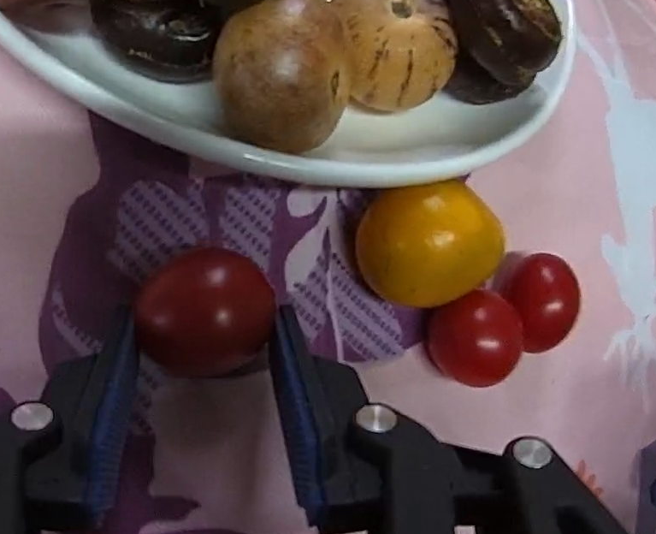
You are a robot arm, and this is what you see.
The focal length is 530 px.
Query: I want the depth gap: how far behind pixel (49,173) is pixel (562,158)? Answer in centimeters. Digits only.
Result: 8.1
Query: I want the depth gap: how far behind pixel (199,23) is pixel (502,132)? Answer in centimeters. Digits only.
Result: 3.5
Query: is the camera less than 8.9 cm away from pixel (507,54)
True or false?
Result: false
